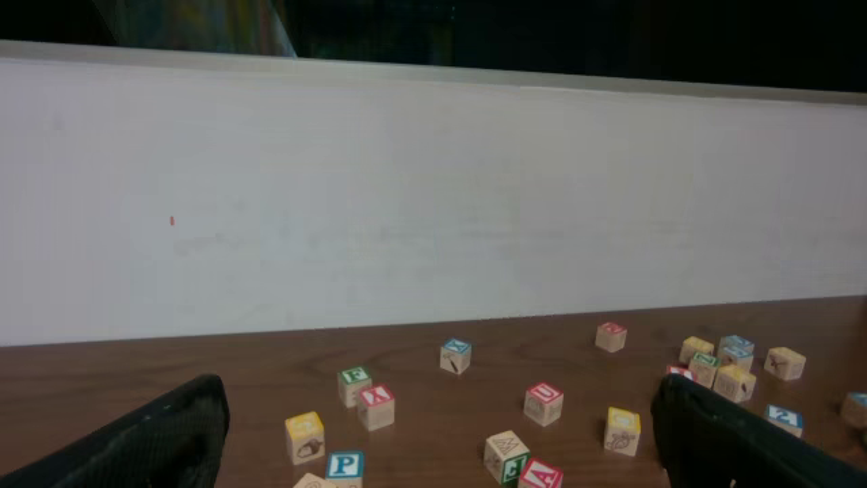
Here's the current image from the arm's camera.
In image pixels, stepping by dx = x of the cube near (625, 420) minus x of the pale block near (377, 400) moves you which way, left or right? Answer in JSON.
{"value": "right"}

Camera's view: is leftward or rightward the way to push the cube near (625, 420) so it ends up touching the pale block near (377, 400)? Answer in JSON.
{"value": "leftward"}

